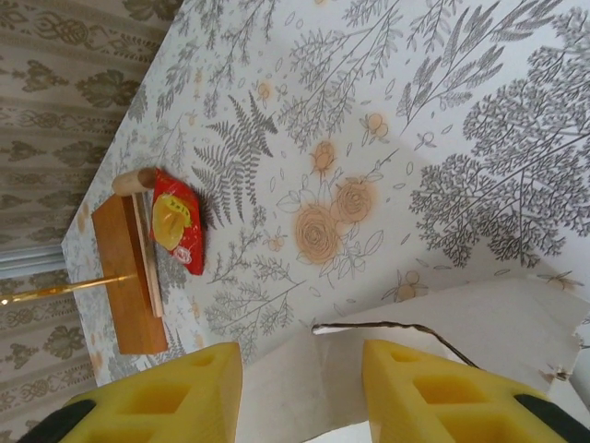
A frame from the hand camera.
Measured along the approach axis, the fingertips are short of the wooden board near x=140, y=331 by twenty-nine centimetres.
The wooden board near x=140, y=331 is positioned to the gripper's left.
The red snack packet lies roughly thirty-one centimetres from the fingertips.
